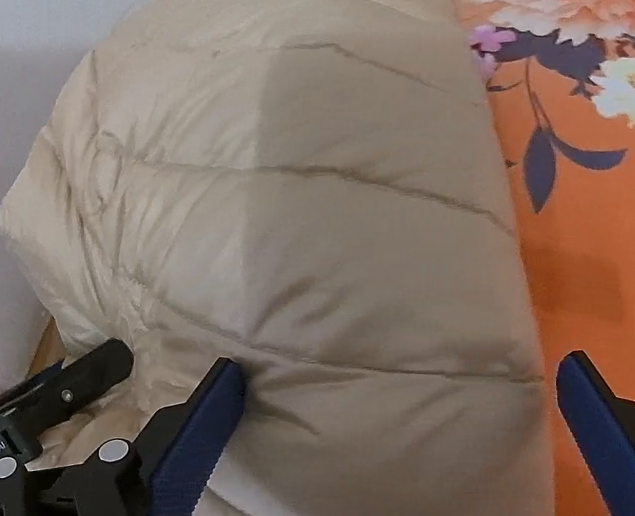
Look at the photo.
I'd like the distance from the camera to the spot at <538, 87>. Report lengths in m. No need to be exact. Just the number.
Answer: 0.21
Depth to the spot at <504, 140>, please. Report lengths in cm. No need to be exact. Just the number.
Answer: 20
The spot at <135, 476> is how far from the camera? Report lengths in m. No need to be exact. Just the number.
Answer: 0.07
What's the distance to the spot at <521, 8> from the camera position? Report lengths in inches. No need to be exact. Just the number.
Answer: 9
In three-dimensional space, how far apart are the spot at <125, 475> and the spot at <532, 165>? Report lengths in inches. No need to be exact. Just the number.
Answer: 8
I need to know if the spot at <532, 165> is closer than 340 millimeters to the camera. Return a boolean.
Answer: True
